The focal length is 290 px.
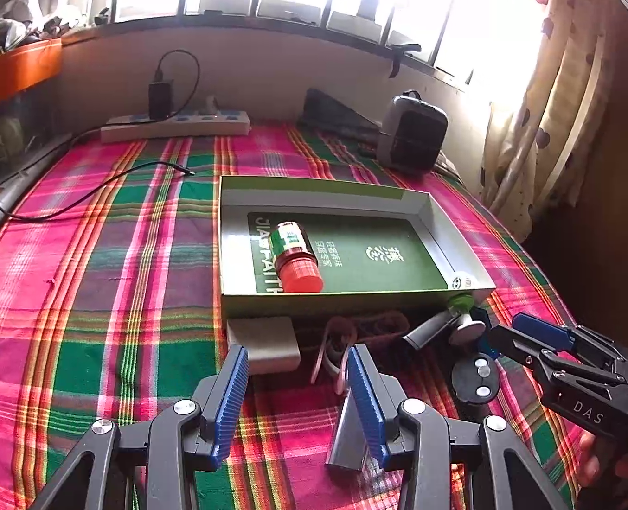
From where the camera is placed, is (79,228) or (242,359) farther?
(79,228)

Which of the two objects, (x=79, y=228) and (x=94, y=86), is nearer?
(x=79, y=228)

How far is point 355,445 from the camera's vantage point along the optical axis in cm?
13.0

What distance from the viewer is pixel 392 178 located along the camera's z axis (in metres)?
0.44

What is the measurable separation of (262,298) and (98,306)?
0.12m

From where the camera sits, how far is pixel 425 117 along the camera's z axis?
0.41 m

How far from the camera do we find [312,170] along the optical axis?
1.249ft

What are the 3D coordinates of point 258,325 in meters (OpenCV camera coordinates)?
(-0.033, 0.042, 0.164)

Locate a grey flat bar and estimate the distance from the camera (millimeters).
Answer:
(350,436), 133 millimeters

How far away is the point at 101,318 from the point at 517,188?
79.7 centimetres

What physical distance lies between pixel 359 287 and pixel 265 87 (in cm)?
46.2

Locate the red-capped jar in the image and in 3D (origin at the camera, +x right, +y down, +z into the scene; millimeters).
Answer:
(294, 258), at (-14, 2, 204)

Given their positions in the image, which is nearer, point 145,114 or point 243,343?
point 243,343

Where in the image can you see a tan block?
[266,341]

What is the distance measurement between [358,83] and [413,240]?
41.7 centimetres

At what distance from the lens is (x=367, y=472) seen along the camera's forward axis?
0.412 feet

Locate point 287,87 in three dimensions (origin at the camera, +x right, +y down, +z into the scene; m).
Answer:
(-0.048, -0.338, 0.503)

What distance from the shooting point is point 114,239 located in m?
0.21

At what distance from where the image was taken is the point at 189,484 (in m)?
0.05

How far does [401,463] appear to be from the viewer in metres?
0.06
